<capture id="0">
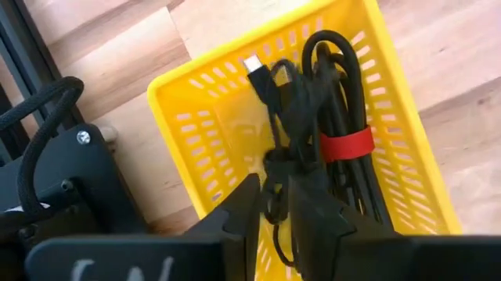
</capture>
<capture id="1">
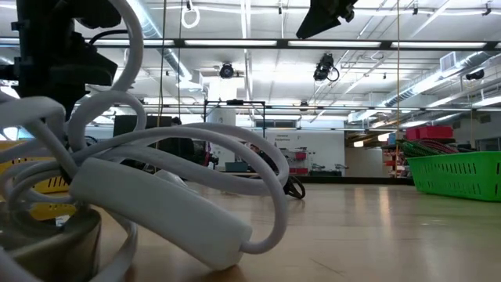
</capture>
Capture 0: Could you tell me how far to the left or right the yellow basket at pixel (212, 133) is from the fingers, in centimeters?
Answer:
3.6 cm left.
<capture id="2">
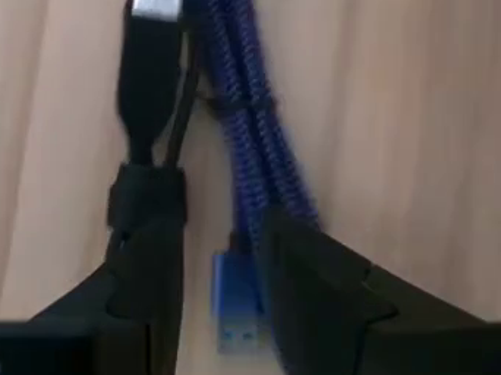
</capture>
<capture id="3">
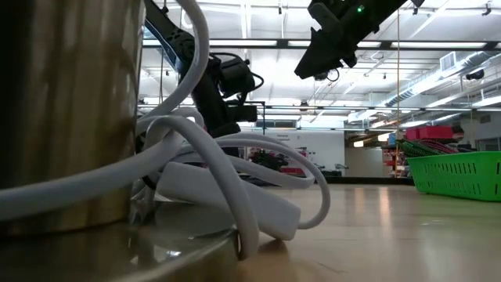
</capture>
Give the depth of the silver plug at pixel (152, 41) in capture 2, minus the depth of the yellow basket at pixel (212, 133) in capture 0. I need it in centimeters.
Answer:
-4.2 cm.
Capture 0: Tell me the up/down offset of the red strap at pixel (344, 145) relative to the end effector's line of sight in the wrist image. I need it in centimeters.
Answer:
1.1 cm up.
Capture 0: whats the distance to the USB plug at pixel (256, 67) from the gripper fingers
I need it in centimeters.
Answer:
6.1 cm.
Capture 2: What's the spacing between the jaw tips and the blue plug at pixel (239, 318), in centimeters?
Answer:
3.3 cm.
